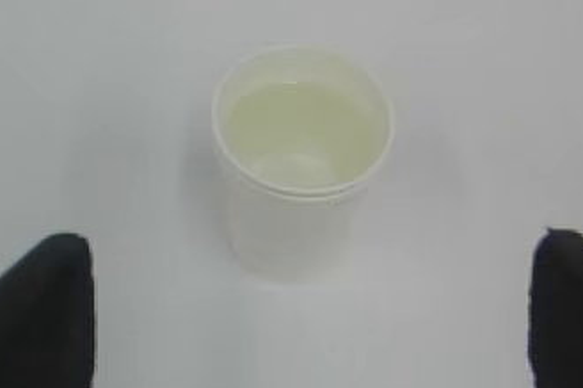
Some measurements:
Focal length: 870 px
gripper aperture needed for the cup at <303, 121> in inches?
2.5 inches

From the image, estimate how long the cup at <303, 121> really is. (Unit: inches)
3.7 inches

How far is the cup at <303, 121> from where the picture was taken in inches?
14.6 inches

